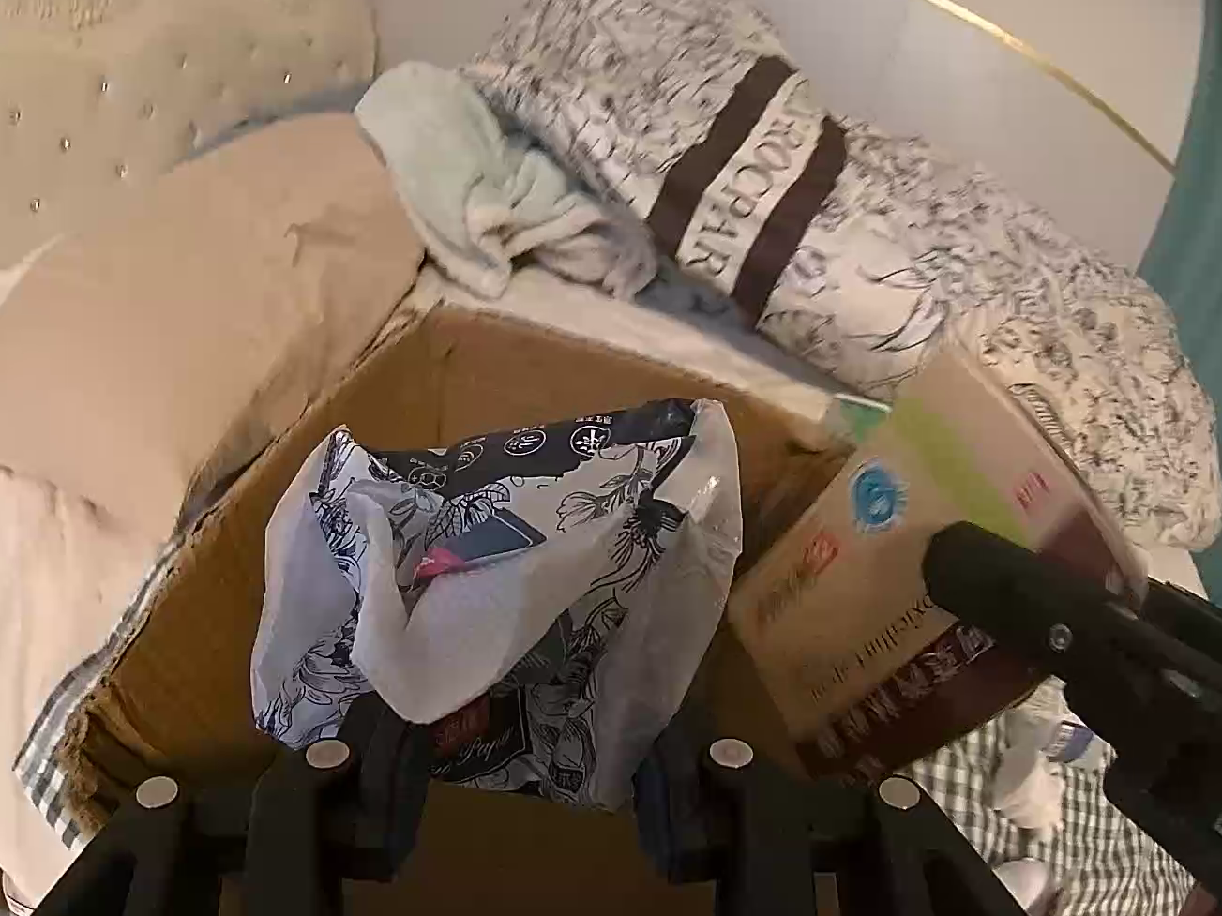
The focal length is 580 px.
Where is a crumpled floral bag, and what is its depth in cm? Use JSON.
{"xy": [511, 569], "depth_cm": 8.9}
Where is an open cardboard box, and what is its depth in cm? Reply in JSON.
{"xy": [455, 382], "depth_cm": 29.7}
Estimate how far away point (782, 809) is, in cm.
6.4
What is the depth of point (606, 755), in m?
0.09
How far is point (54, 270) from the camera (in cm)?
33.0
